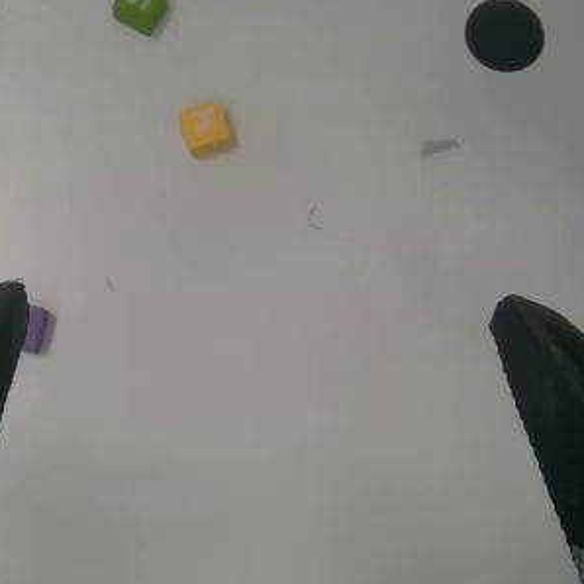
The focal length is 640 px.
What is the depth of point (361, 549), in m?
0.412
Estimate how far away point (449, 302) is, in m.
0.437
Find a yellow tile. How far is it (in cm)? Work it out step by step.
Pixel: (206, 128)
Opposite edges: (199, 104), (211, 151)
Apparent size = sqrt((211 - 199)**2 + (151 - 104)**2) = 49 px
True size ~ 3.4 cm
Distance from the camera = focal length * true size / apparent size = 640 * 3.4 / 49 = 44.4 cm
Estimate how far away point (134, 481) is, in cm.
41.6
